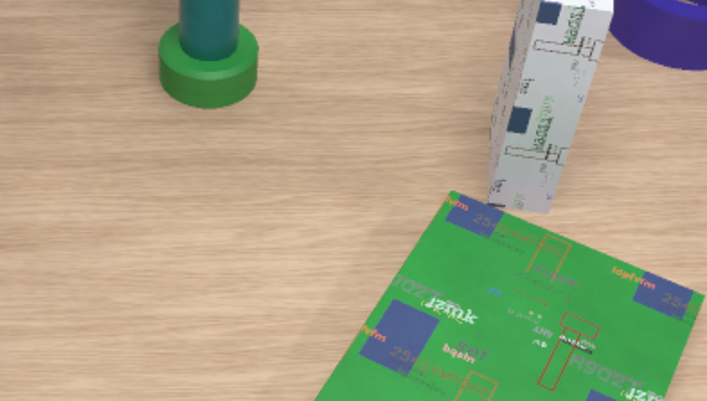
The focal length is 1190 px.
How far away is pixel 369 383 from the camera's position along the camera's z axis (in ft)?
2.241

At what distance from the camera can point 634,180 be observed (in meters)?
0.854

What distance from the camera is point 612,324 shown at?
733 millimetres

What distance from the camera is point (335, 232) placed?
790 mm

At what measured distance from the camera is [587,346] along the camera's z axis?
71.9cm

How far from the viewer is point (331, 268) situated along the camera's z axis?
76.8 centimetres

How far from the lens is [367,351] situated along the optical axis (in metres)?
0.699

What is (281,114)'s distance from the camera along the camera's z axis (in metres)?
0.865

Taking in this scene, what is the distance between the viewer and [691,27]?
91.7cm
